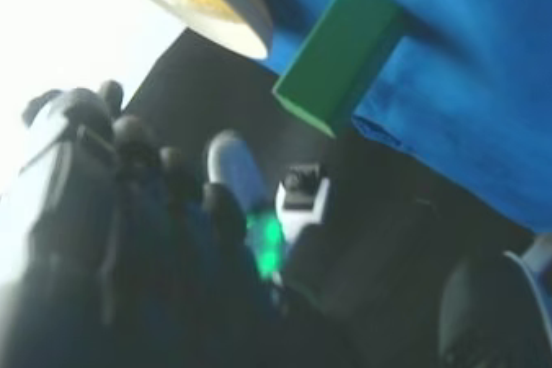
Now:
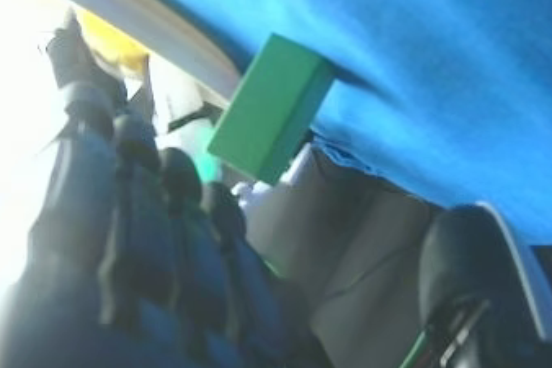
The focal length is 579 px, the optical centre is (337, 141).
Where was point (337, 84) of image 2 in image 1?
[404, 41]
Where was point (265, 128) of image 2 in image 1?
[334, 73]
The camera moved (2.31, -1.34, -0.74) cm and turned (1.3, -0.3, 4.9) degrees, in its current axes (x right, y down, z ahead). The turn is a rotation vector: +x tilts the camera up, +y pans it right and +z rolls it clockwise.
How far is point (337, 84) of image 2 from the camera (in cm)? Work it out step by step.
In image 1: (404, 41)
Lens distortion: small
With the camera's turn undone = (404, 41) rotated by (-1.3, 0.3, -4.9) degrees = (399, 49)
Shift in x = 399 - 337 = 62 px
Pixels from centre = 399 - 337 = 62 px
Depth = (focal length × move right - pixels from centre × move ahead) / shift = (579 × 2.31 - 62 × (-0.74)) / 62 = (1337.49 - (-45.88)) / 62 = 1383.37 / 62 = 22.3 cm
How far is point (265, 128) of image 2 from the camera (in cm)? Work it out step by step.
In image 1: (334, 73)
Lens distortion: small
With the camera's turn undone = (334, 73) rotated by (-1.3, 0.3, -4.9) degrees = (332, 87)
Shift in x = 332 - 265 = 67 px
Pixels from centre = 332 - 337 = -5 px
Depth = (focal length × move right - pixels from centre × move ahead) / shift = (579 × 2.31 - (-5) × (-0.74)) / 67 = (1337.49 - 3.7) / 67 = 1333.79 / 67 = 19.9 cm
